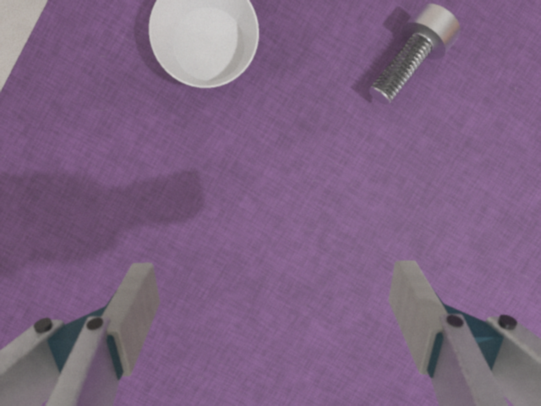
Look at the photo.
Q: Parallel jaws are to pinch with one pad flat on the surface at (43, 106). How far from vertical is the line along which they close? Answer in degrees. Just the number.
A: 0
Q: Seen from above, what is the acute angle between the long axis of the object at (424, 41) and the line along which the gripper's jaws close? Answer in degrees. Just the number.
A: 51
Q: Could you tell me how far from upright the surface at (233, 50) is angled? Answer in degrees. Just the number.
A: 90
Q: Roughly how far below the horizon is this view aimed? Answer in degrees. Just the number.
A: 84
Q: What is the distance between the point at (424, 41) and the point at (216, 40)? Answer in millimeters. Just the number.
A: 157
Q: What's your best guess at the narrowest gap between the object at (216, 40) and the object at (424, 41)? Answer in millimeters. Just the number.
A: 91
